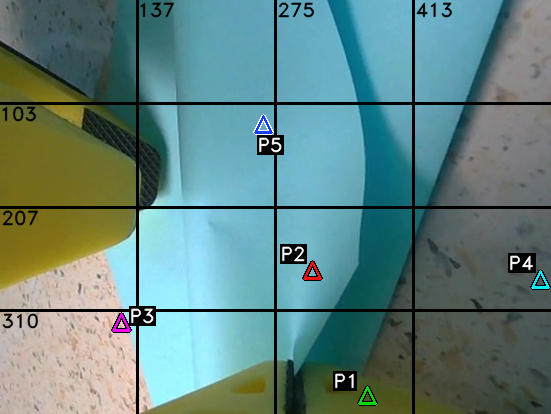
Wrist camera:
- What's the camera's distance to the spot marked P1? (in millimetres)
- approx. 75 mm
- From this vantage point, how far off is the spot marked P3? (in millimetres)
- approx. 152 mm
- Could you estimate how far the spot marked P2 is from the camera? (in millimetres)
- approx. 92 mm
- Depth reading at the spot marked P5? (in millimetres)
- approx. 93 mm
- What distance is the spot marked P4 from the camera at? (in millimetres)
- approx. 70 mm
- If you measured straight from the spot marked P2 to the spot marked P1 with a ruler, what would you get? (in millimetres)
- approx. 25 mm
